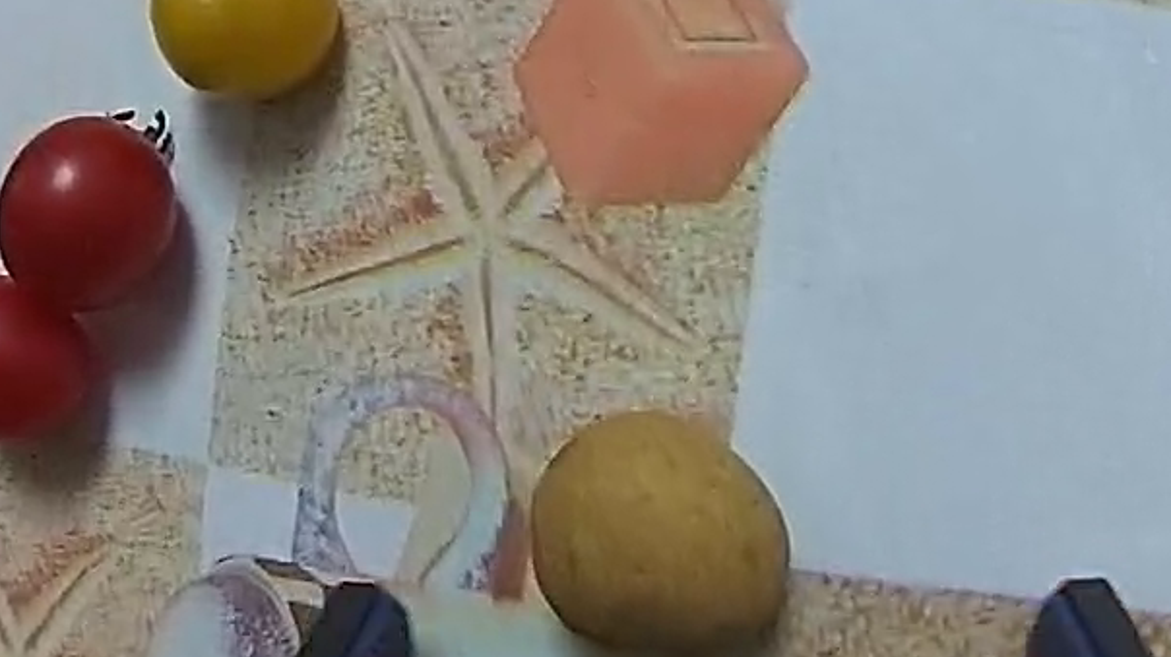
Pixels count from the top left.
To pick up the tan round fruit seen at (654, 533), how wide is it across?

2.4 centimetres

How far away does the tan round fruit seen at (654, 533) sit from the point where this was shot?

10.6 centimetres

